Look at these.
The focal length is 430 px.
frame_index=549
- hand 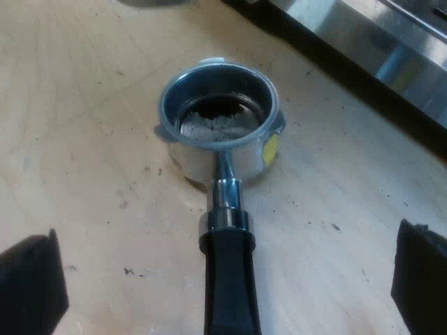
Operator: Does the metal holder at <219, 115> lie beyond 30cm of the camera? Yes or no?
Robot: no
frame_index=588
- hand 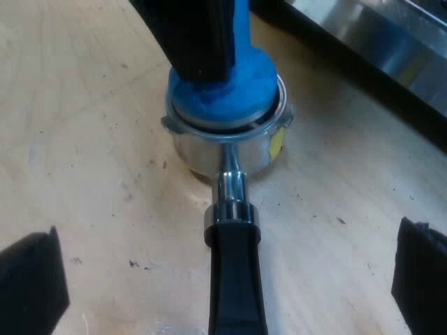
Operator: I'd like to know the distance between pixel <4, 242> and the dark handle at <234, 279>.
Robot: 11.3cm
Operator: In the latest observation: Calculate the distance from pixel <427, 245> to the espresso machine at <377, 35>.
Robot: 17.5cm
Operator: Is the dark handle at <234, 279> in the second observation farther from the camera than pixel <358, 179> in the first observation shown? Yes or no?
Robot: no
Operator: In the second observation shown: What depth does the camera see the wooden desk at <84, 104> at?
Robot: 24.9cm
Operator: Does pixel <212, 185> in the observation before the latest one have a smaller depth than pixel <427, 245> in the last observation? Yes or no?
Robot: no
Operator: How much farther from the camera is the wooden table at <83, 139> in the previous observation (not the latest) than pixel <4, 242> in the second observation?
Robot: 3.6cm
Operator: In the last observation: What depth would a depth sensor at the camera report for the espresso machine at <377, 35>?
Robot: 23.3cm
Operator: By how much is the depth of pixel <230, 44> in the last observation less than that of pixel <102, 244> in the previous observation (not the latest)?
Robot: 4.5cm
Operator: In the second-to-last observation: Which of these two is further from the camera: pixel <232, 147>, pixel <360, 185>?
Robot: pixel <360, 185>
